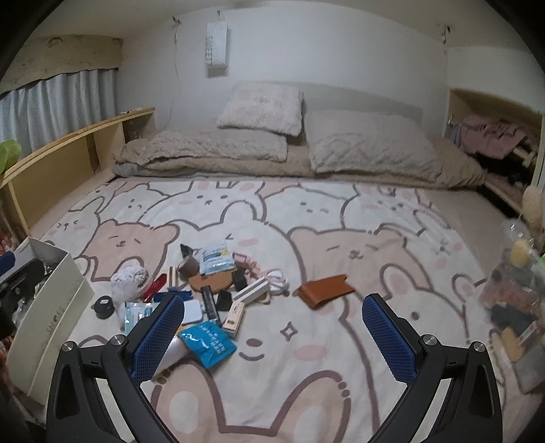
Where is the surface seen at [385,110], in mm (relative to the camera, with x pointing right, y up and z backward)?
(678, 758, -988)

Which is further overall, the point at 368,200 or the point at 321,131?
the point at 321,131

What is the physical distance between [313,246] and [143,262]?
407mm

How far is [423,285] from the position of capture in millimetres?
364

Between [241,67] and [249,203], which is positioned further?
[241,67]

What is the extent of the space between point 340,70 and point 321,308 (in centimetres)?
122.0

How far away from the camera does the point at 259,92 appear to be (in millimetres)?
855

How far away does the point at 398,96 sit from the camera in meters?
0.920

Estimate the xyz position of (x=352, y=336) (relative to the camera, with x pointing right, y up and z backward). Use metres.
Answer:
(0.124, -0.163, -0.292)

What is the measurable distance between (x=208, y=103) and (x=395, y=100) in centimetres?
114.1

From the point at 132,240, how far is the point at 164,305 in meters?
0.523

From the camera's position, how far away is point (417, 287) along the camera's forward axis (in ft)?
1.192

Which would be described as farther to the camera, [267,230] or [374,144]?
[374,144]

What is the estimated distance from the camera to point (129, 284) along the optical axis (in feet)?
1.061

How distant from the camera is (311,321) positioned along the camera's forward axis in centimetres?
32.1

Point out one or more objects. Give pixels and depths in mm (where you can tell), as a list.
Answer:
- blanket [341,375]: 238 mm
- box [51,307]
- brown leather wallet [326,290]: 362 mm
- blue packet [207,344]: 250 mm

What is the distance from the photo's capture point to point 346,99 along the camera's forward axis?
98.4 cm

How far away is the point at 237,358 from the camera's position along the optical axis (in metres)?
0.265
